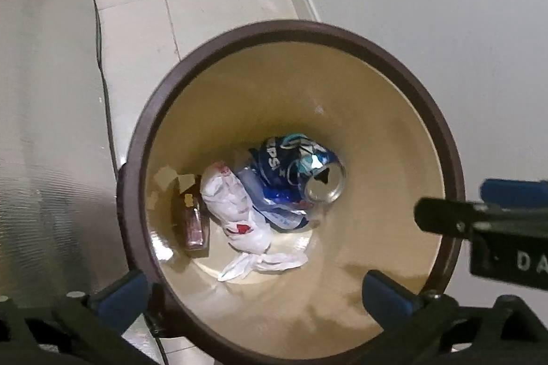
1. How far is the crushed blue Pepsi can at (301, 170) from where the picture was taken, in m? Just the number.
0.379
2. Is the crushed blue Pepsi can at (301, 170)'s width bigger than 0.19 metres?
No
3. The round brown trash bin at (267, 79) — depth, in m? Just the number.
0.275
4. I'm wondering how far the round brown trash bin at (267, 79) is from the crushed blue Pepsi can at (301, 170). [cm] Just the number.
13.0
